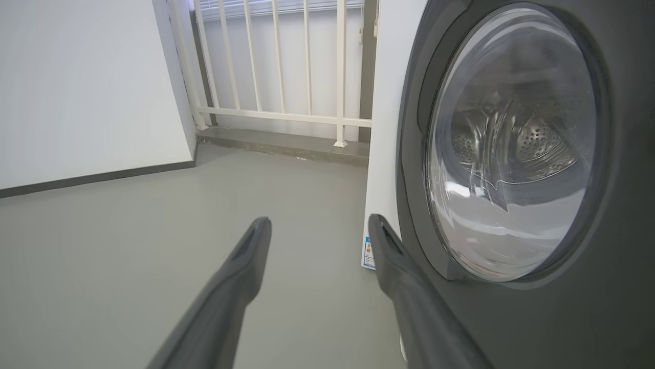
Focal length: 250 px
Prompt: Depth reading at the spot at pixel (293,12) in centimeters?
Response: 120 cm

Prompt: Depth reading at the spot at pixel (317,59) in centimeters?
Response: 126 cm

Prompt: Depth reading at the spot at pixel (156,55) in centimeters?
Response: 105 cm

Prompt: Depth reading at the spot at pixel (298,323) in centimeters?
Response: 57 cm

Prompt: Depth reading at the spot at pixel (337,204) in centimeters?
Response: 97 cm

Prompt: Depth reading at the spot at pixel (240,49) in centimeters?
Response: 137 cm

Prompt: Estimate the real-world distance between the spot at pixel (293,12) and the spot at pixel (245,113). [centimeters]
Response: 61 cm

